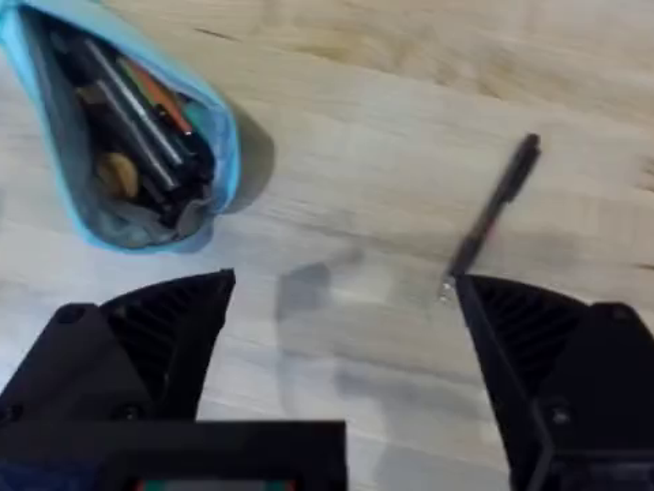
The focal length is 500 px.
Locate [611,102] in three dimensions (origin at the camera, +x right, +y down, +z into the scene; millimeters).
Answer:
(226, -114, 389)

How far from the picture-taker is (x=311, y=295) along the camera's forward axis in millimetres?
392

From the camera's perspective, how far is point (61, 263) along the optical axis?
1.308 feet

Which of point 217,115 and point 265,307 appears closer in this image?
point 217,115

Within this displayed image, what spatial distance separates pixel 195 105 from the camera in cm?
36.9

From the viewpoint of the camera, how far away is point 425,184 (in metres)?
0.392

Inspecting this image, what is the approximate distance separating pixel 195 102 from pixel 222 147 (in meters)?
0.068

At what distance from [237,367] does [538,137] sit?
0.295m

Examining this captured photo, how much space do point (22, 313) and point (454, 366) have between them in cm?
34.2

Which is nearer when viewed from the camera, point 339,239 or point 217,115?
point 217,115

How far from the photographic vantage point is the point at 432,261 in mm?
391

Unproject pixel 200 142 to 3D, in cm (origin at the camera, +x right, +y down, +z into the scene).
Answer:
(-9.1, -7.5, 36.2)

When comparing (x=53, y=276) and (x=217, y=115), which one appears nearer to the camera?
(x=217, y=115)

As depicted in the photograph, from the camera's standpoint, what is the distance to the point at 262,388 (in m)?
0.393

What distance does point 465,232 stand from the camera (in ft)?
1.280

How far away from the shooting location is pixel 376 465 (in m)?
0.389

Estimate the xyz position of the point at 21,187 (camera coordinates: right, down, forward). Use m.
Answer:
(-0.243, -0.046, 0.401)

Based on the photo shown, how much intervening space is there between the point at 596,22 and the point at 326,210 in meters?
0.264

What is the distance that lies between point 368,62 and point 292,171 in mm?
107

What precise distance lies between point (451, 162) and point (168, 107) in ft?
0.715

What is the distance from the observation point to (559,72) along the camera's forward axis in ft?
1.281
